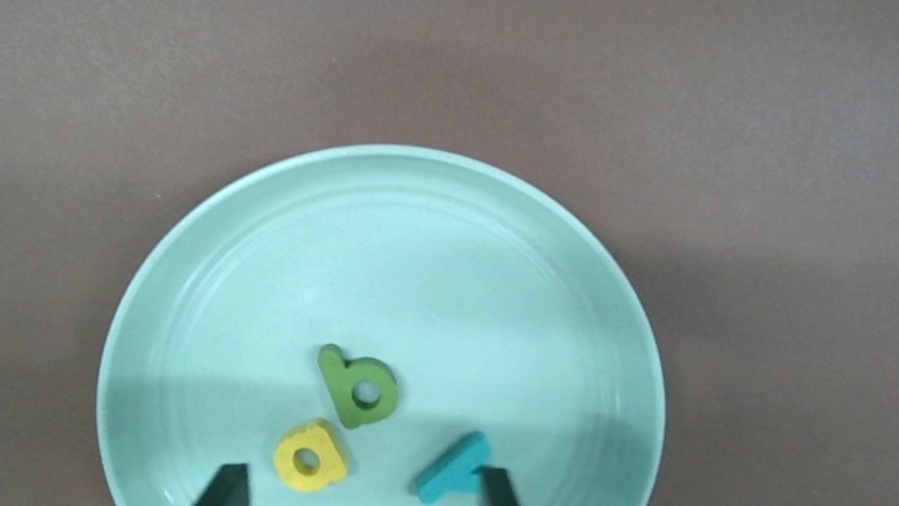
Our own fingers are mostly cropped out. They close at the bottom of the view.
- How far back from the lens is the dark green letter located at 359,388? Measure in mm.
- 231 mm
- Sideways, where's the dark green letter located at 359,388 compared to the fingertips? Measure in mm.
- Left 7 mm
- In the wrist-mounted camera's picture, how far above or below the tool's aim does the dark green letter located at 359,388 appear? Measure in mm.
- Up 9 mm
